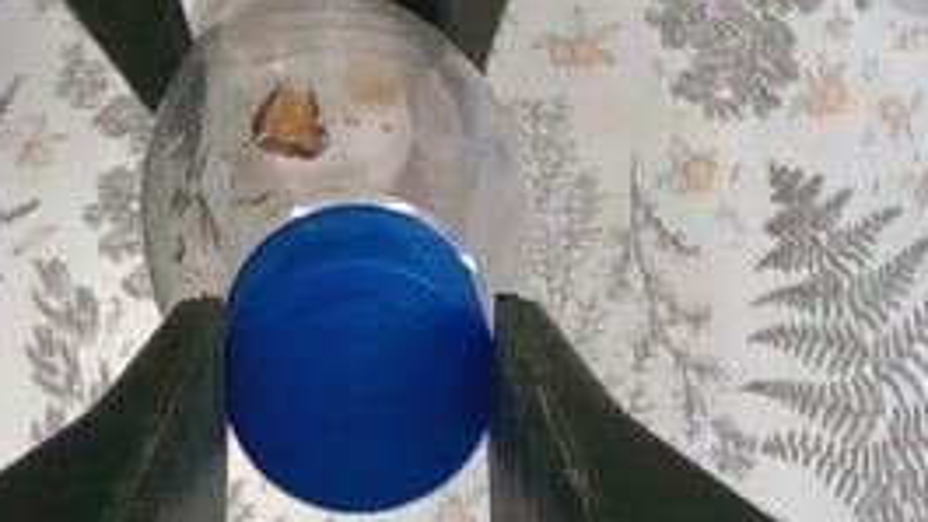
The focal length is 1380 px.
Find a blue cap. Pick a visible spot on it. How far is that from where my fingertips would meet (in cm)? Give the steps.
Where the fingertips would meet: pixel (366, 326), depth: about 14.9 cm
Blue cap: pixel (358, 341), depth: about 14.0 cm
Forward = object depth - fingertip depth = 14.0 - 14.9 = -0.9 cm
Right of the fingertips: about -0.1 cm
Down from the fingertips: about 0.1 cm
Distance = sqrt(forward^2 + right^2 + down^2) = sqrt((-0.9)^2 + (-0.1)^2 + 0.1^2) = 0.9 cm
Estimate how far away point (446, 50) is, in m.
0.21
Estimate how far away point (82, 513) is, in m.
0.09
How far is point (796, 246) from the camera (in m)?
0.50
